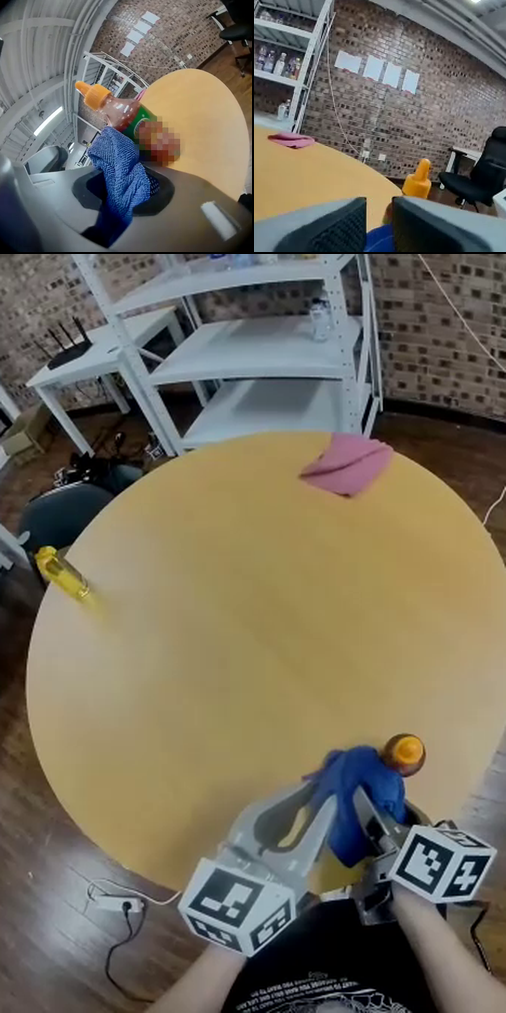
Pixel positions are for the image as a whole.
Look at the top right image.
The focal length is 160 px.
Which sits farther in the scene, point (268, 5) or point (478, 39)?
point (478, 39)

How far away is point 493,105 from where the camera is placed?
2829mm

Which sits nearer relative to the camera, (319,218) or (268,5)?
(319,218)

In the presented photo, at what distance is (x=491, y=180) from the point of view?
132.4 cm

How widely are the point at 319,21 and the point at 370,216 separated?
1.471 m

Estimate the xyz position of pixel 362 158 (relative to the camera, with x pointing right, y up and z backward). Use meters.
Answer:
(-0.232, -0.436, -2.155)

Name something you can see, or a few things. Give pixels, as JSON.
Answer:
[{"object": "black office chair", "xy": [490, 166]}]

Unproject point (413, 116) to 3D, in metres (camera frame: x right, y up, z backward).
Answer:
(0.479, 0.139, -2.297)

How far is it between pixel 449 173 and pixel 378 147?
37.84 inches

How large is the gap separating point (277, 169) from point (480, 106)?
3177 mm

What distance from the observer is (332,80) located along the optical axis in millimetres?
1890

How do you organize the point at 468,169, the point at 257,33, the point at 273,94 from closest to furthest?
the point at 257,33, the point at 273,94, the point at 468,169

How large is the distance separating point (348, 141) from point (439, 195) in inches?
61.52

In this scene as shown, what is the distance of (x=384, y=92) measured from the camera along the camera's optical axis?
211.2 centimetres

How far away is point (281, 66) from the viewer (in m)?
1.247

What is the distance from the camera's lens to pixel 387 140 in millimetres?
2227

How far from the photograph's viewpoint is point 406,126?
2.279 metres

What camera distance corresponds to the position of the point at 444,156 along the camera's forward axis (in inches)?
101.88
